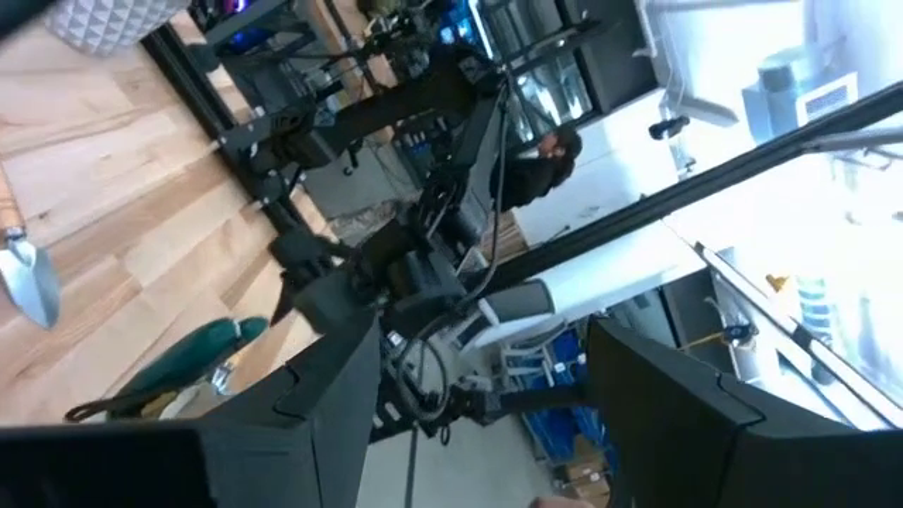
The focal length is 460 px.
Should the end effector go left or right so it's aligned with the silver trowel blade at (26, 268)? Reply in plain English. To bring the tool in line with the silver trowel blade at (26, 268), nudge it left.
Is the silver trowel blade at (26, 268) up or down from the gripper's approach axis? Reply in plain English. To aim directly at the silver trowel blade at (26, 268), the end effector must shift, in its own frame, down.
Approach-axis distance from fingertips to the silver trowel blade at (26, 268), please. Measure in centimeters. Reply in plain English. The forward offset of the silver trowel blade at (26, 268) from the gripper's fingertips along the approach axis is 24.4 centimeters.
